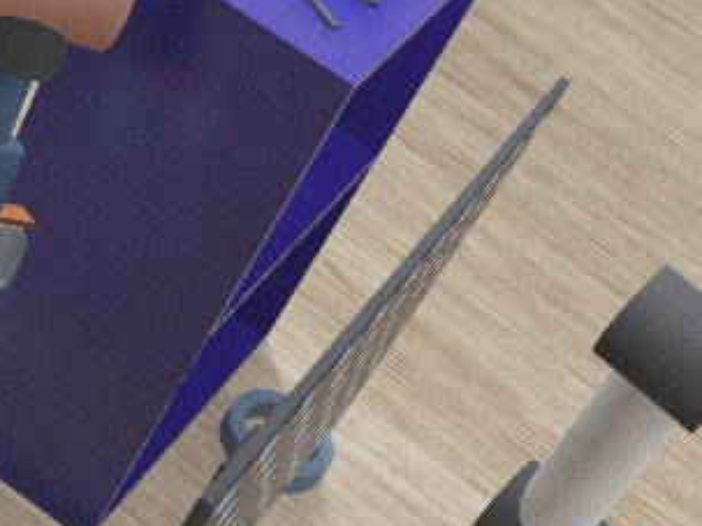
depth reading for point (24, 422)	1.40 m
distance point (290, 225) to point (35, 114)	0.27 m
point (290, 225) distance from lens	1.45 m
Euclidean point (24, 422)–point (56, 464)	0.04 m
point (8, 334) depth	1.36 m
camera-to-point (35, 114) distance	1.26 m
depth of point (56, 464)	1.40 m
